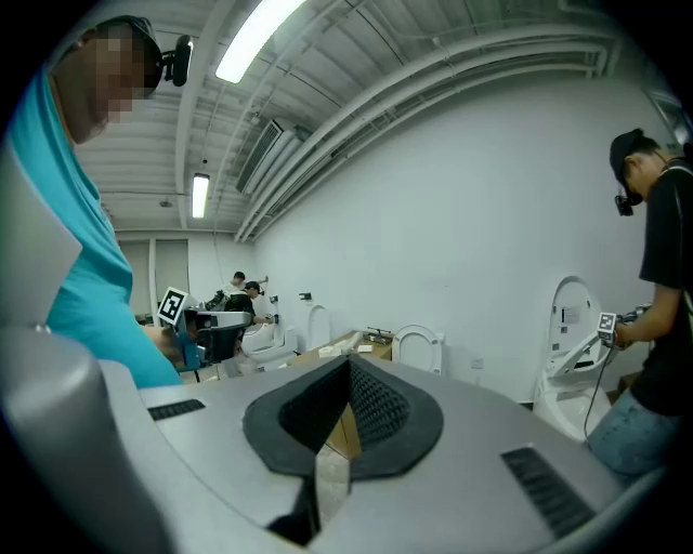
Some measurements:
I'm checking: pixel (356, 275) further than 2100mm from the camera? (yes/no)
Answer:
no
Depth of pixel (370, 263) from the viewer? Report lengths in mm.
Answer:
1539mm
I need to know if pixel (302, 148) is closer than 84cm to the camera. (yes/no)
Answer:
no
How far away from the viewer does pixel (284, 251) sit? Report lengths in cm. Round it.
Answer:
272cm
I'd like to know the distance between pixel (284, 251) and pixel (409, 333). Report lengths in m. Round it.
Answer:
2.43m
